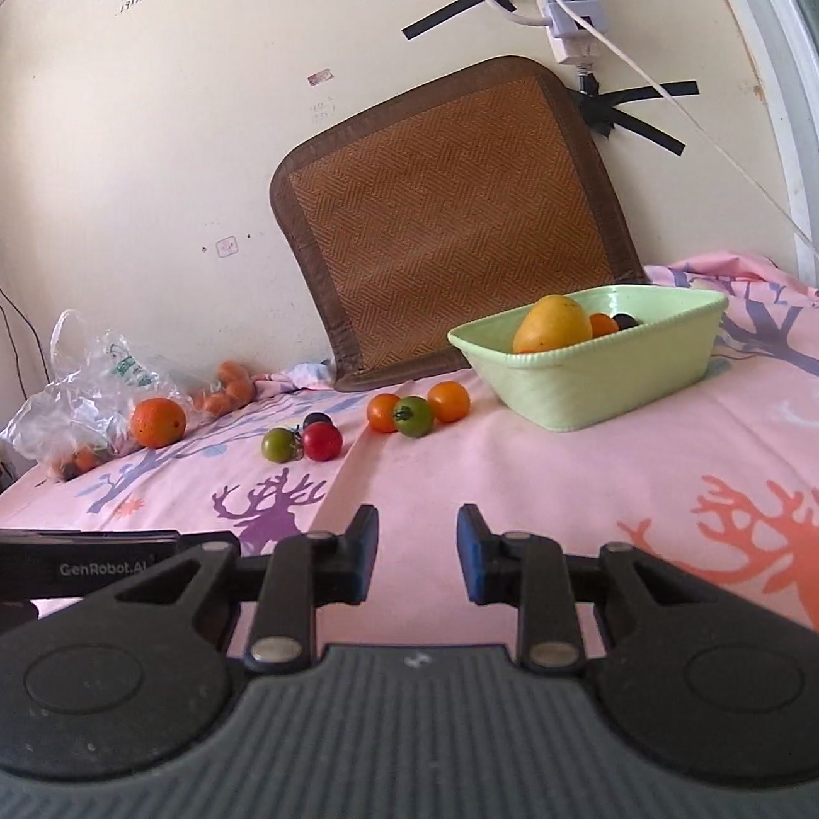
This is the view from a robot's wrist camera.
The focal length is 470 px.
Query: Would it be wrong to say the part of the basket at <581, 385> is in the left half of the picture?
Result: yes
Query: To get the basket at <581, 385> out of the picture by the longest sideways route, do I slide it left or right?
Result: left
